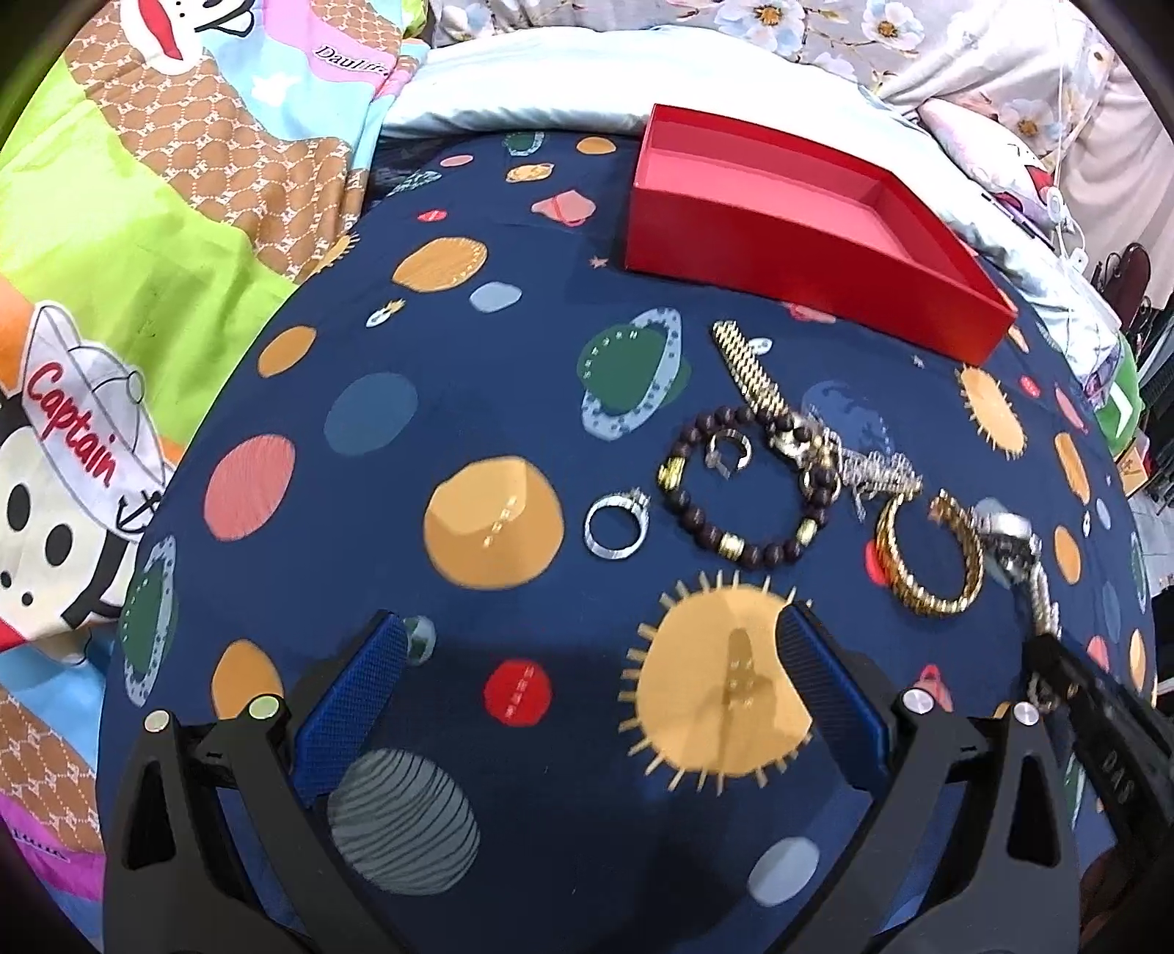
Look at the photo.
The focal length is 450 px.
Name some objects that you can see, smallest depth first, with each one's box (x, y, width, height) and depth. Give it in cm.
- silver ring: [583, 488, 66, 73], 15.3 cm
- dark beaded bracelet: [657, 405, 182, 165], 15.5 cm
- gold bracelet: [875, 490, 109, 127], 15.6 cm
- silver ring: [704, 428, 48, 52], 16.1 cm
- red box: [625, 105, 390, 260], 17.2 cm
- gold chain bracelet: [711, 320, 79, 96], 18.1 cm

